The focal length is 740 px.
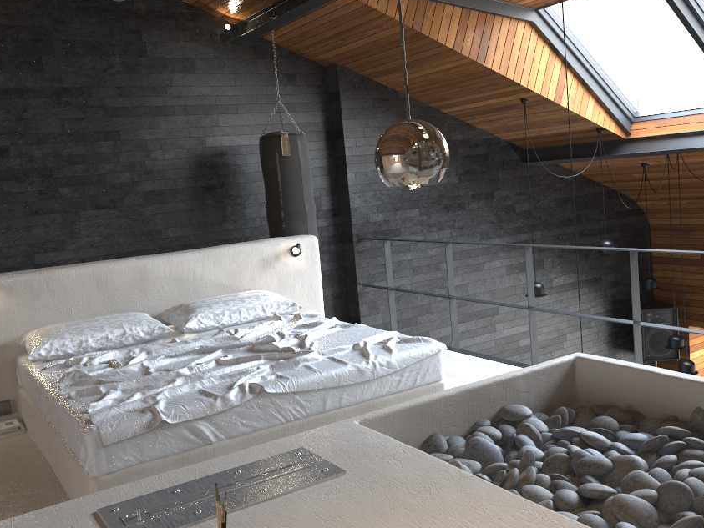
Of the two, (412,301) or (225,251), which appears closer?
(225,251)

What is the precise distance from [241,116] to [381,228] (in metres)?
1.79

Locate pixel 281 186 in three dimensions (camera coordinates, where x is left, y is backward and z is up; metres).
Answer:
(0.59, -6.27, 0.66)

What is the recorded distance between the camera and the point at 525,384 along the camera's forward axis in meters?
3.34

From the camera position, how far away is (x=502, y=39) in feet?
21.2

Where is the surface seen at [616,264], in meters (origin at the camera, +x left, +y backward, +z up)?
(-3.41, -9.49, 0.00)

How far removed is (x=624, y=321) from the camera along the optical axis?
4.81 meters

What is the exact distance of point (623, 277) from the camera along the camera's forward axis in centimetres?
958

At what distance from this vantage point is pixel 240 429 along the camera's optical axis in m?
3.25

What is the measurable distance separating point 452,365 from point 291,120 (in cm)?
295

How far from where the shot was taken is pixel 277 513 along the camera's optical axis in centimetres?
213

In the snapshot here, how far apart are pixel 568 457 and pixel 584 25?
5.05 metres

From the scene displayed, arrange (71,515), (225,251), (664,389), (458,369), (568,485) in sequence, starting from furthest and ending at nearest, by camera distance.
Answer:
(458,369) > (225,251) > (664,389) > (568,485) > (71,515)

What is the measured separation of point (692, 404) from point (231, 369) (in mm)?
2063

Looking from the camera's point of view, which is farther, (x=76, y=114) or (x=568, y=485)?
(x=76, y=114)

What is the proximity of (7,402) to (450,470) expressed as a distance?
3.28m

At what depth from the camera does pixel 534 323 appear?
18.2 ft

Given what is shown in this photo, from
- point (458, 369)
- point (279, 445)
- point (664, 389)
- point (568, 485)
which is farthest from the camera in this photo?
point (458, 369)

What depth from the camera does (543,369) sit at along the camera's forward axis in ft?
11.1

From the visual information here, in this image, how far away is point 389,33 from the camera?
243 inches

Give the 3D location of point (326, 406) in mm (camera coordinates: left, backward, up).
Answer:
(120, -3465, -667)

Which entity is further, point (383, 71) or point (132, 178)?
point (383, 71)

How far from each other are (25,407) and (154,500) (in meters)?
2.38
